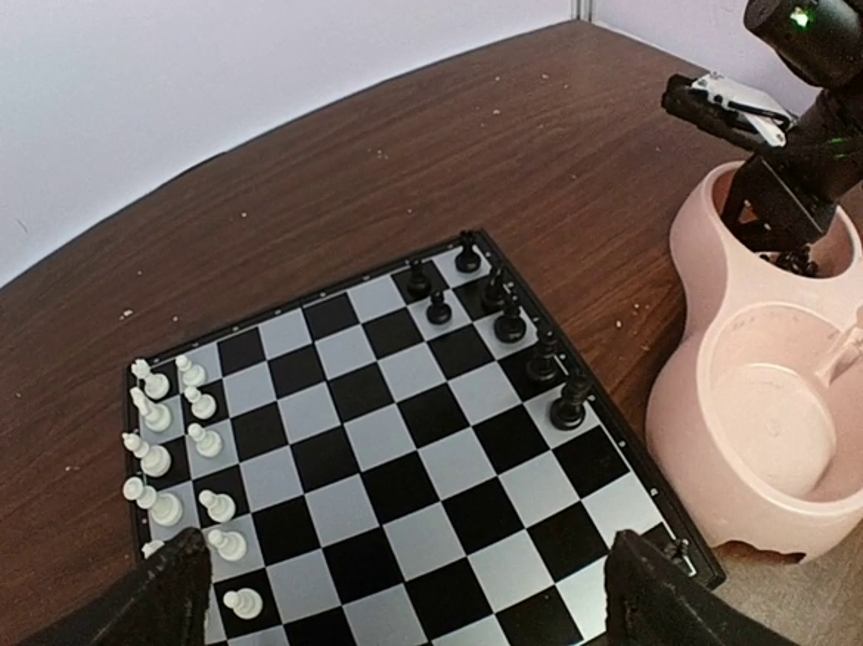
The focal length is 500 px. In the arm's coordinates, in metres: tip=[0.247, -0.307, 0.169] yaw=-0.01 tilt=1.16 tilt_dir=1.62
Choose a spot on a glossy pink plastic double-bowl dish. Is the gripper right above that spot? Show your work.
Glossy pink plastic double-bowl dish: pixel (756, 398)
Where the gripper would land: (444, 623)
Gap right in the picture ≈ 0.195 m
Gap up in the picture ≈ 0.103 m
Picture right, in the arm's axes = (cos(yaw), sin(yaw)) = (cos(-0.01), sin(-0.01)) = (1.000, -0.010)
Picture up, in the arm's axes = (-sin(yaw), cos(yaw)) = (0.010, 1.000)
Move = gap right · picture right + gap up · picture up = 0.195 · (1.000, -0.010) + 0.103 · (0.010, 1.000) = (0.196, 0.101) m
New position = tip + move = (0.247, -0.307) + (0.196, 0.101) = (0.443, -0.206) m
Distance to move = √(0.196² + 0.101²) = 0.220 m
Lined up (within 0.02 m)? 0.220 ≥ 0.02, so no
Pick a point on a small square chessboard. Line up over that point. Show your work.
Small square chessboard: pixel (418, 506)
Where the gripper would land: (444, 623)
Gap right in the picture ≈ -0.013 m
Gap up in the picture ≈ 0.060 m
Picture right, in the arm's axes = (cos(yaw), sin(yaw)) = (cos(-0.01), sin(-0.01)) = (1.000, -0.010)
Picture up, in the arm's axes = (-sin(yaw), cos(yaw)) = (0.010, 1.000)
Move = gap right · picture right + gap up · picture up = -0.013 · (1.000, -0.010) + 0.060 · (0.010, 1.000) = (-0.012, 0.060) m
New position = tip + move = (0.247, -0.307) + (-0.012, 0.060) = (0.235, -0.247) m
Distance to move = √((-0.012)² + 0.060²) = 0.061 m
Lined up before the move (within 0.02 m)? 0.061 ≥ 0.02, so no
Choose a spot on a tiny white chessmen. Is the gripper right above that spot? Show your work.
Tiny white chessmen: pixel (245, 602)
Where the gripper would land: (444, 623)
Gap right in the picture ≈ -0.094 m
Gap up in the picture ≈ 0.005 m
Picture right, in the arm's axes = (cos(yaw), sin(yaw)) = (cos(-0.01), sin(-0.01)) = (1.000, -0.010)
Picture up, in the arm's axes = (-sin(yaw), cos(yaw)) = (0.010, 1.000)
Move = gap right · picture right + gap up · picture up = -0.094 · (1.000, -0.010) + 0.005 · (0.010, 1.000) = (-0.094, 0.006) m
New position = tip + move = (0.247, -0.307) + (-0.094, 0.006) = (0.153, -0.301) m
Distance to move = √((-0.094)² + 0.006²) = 0.094 m
Lined up (within 0.02 m)? 0.094 ≥ 0.02, so no
